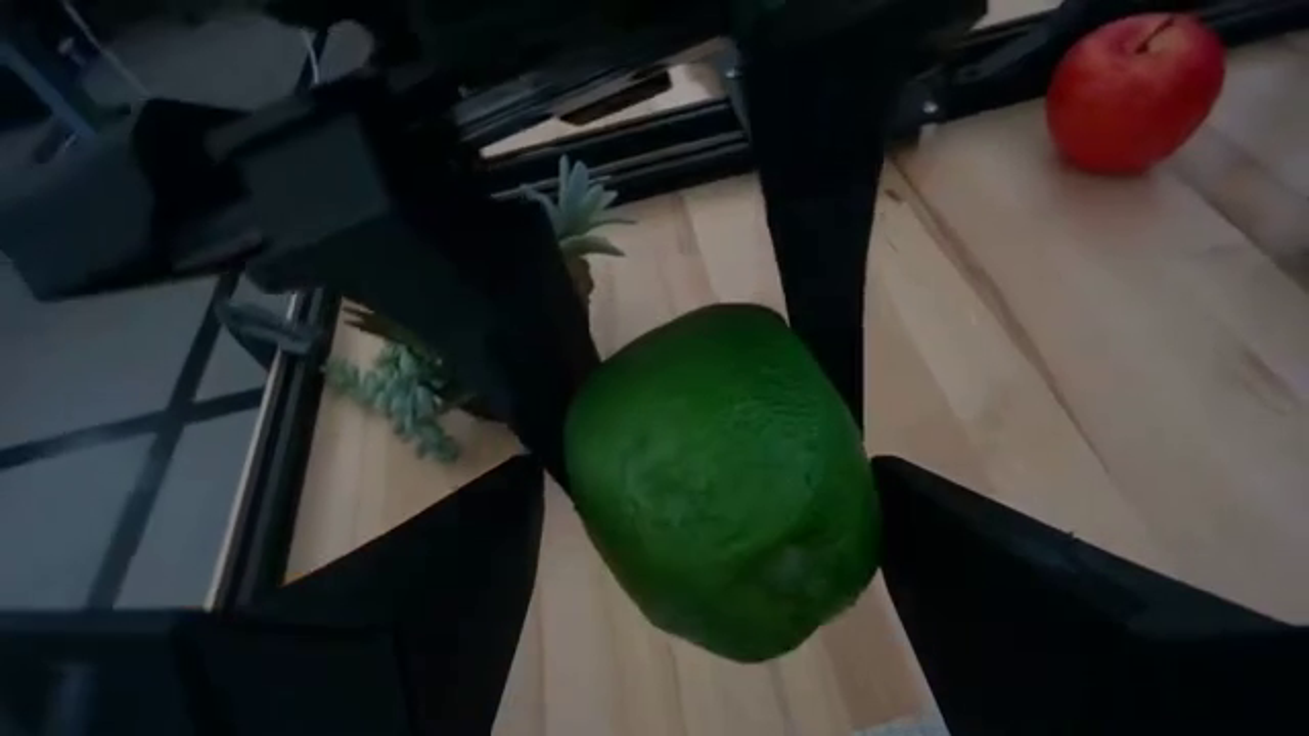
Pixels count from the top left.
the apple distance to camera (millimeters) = 345
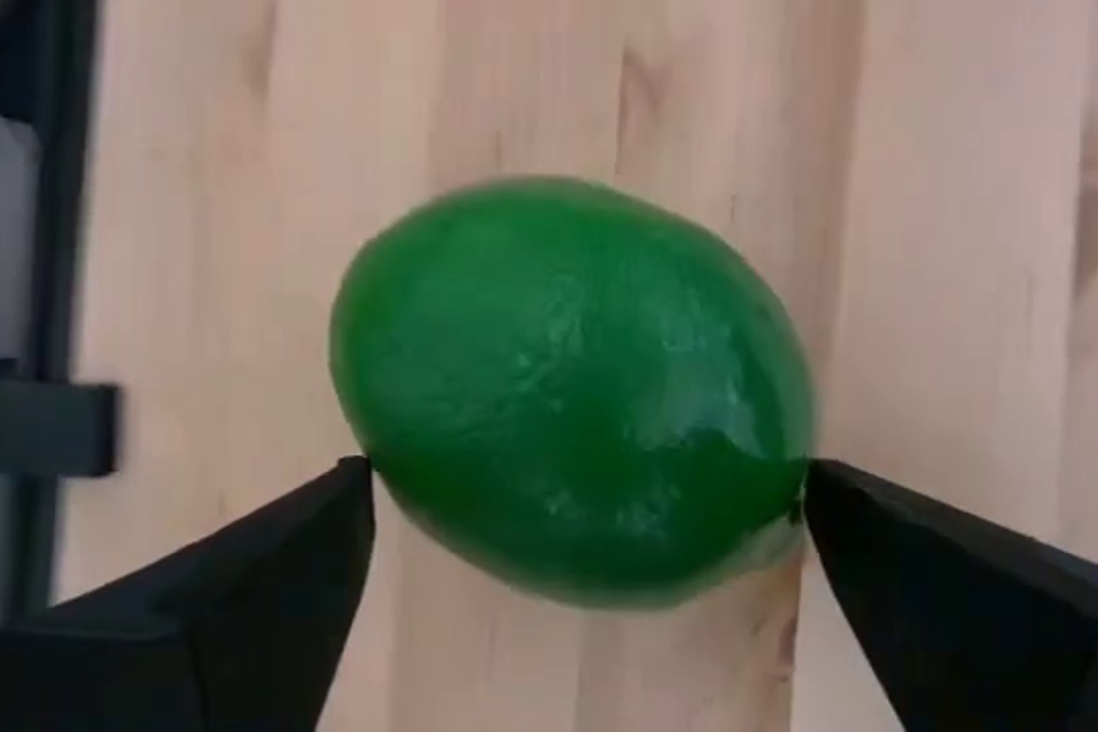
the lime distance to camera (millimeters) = 85
